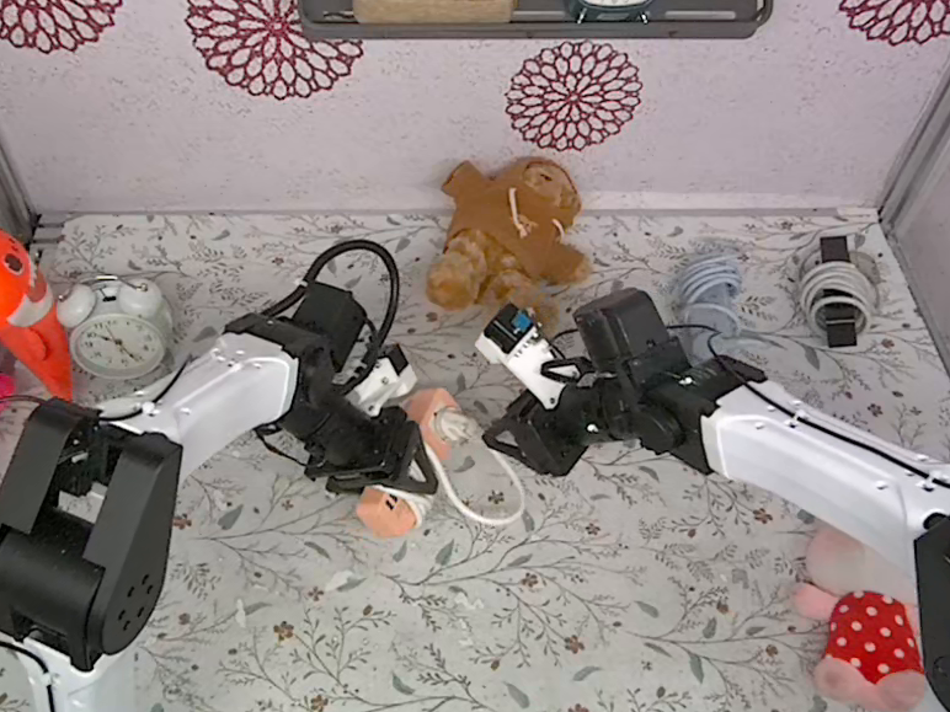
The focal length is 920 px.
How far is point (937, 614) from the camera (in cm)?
48.9
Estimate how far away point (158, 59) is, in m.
1.093
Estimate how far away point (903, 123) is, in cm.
118.2
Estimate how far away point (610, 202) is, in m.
1.277
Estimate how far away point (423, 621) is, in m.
0.889
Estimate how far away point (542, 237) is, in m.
1.137
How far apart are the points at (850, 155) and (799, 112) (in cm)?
10.6
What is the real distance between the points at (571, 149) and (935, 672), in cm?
82.3
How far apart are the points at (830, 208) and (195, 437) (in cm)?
101.7
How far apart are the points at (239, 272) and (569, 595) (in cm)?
57.5
